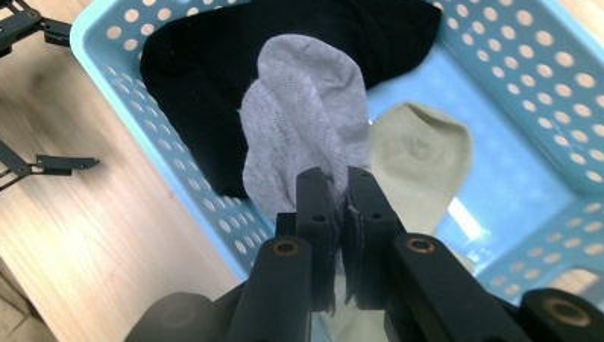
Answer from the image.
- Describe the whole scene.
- A light blue plastic basket with round holes sits on a pale wood-look surface and holds soft fabric items in black, gray and pale green. A black gripper reaches in from the bottom with its jaws around the gray item. Parts of other black mechanical arms or fingers show at the left edge.
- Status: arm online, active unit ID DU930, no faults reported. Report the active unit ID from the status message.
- DU930
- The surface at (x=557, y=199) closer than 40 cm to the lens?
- yep
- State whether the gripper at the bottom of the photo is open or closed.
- Closed on the fabric
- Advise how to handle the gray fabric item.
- Pinch it gently and lift it slowly so the knit doesn't snag or drag other items along.
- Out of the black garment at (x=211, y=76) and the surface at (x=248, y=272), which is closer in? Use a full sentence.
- Of the two, the black garment at (x=211, y=76) and the surface at (x=248, y=272), the one nearest the camera is the surface at (x=248, y=272).
